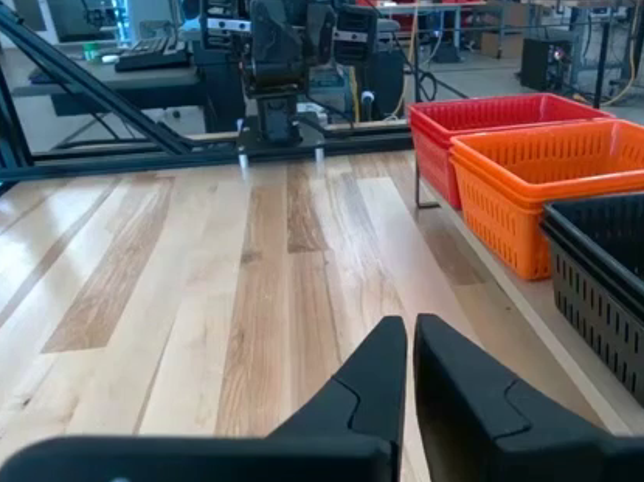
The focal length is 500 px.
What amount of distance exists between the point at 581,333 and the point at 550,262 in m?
0.058

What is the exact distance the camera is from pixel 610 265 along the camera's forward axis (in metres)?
0.239

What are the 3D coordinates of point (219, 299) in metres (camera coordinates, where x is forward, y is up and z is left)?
(0.438, -0.051, 0.087)

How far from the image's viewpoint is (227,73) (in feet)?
3.806

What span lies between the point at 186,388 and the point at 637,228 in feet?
1.006

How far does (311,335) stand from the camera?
0.382 metres

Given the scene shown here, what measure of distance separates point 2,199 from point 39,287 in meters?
0.309

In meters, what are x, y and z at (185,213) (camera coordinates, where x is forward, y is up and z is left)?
(0.618, 0.033, 0.163)

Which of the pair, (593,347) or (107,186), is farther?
(107,186)

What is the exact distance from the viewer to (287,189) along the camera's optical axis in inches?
26.35

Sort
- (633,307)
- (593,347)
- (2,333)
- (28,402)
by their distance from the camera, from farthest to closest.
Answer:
(2,333), (28,402), (593,347), (633,307)

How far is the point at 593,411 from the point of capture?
0.279 metres

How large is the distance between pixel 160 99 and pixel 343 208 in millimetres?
802

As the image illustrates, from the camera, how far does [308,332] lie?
385 mm

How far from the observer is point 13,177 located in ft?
2.522

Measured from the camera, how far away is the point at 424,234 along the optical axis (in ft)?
1.718

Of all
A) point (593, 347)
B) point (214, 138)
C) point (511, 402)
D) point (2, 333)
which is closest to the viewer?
point (511, 402)

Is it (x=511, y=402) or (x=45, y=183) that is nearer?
(x=511, y=402)

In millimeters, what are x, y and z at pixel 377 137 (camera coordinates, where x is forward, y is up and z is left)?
(824, 171, -94)

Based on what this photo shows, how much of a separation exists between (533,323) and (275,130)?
531mm

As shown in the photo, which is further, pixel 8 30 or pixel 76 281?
pixel 8 30

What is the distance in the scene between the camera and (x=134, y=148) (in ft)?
2.740

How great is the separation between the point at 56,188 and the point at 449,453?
780 mm
